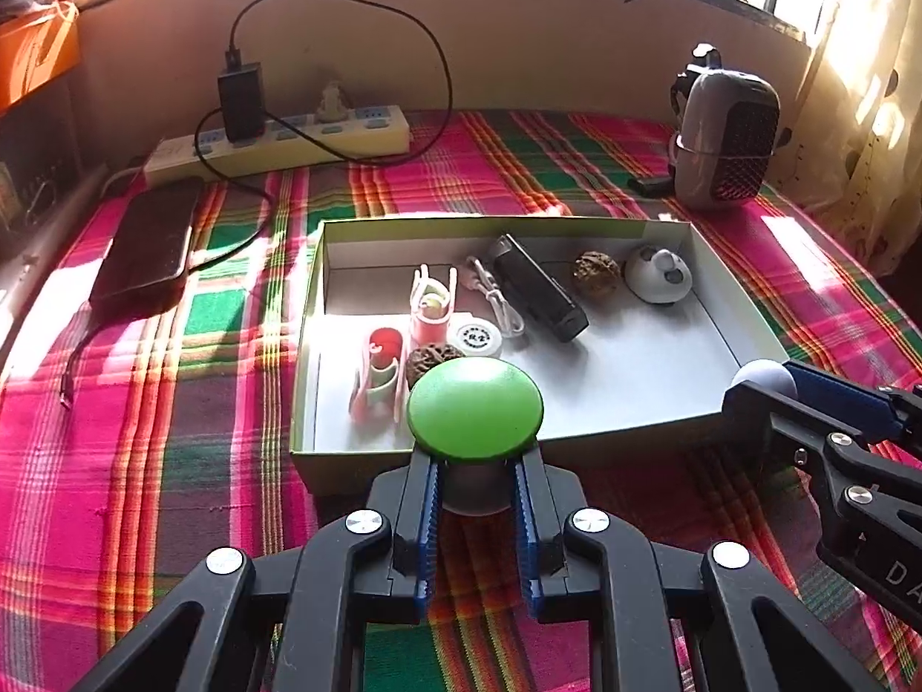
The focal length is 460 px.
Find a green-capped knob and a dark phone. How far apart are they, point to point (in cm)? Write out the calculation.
Green-capped knob: pixel (474, 409), depth ≈ 10.8 cm
Dark phone: pixel (140, 278), depth ≈ 23.5 cm
Gap in the image plane ≈ 21.6 cm
Depth gap = 23.5 - 10.8 = 12.7 cm
Distance = √(gap in the image plane² + depth gap²) = √(21.6² + 12.7²) = 25.1 cm
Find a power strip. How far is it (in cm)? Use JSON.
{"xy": [371, 131], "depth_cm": 38.0}
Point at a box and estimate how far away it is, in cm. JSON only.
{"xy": [640, 386], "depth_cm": 22.6}
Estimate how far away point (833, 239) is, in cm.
39.4
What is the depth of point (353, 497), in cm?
17.2
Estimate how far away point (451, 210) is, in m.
0.332
